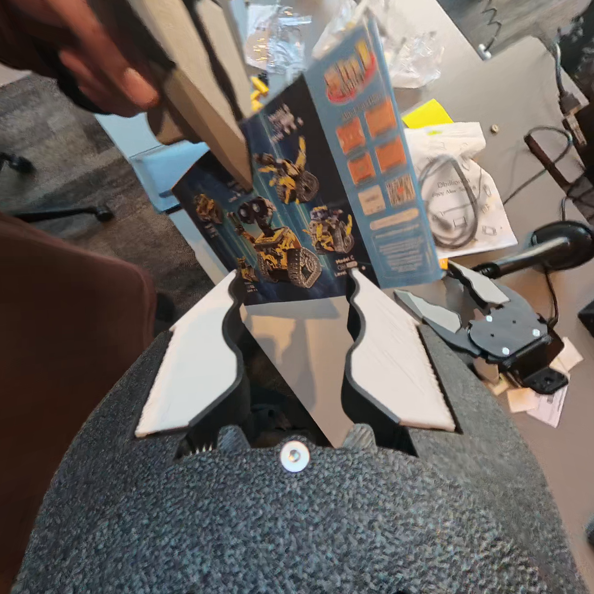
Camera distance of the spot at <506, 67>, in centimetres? 45.9 centimetres
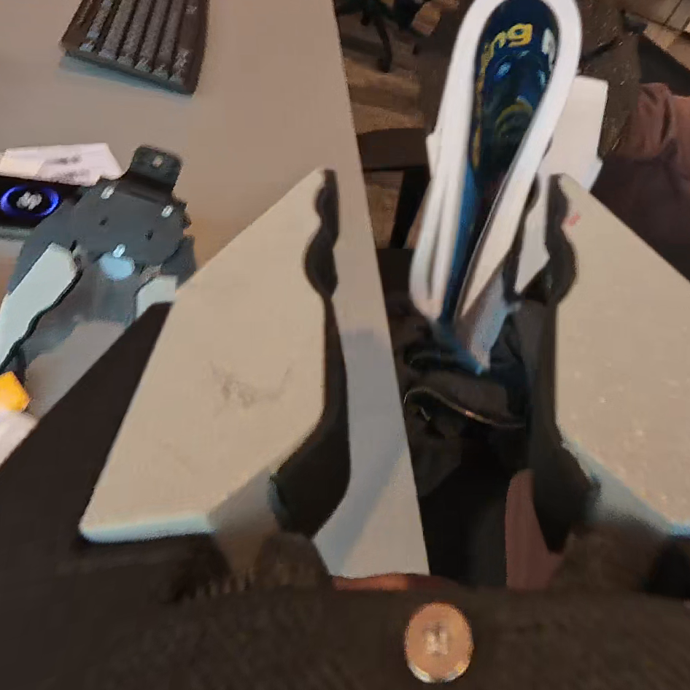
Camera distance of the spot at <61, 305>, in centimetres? 50.7 centimetres
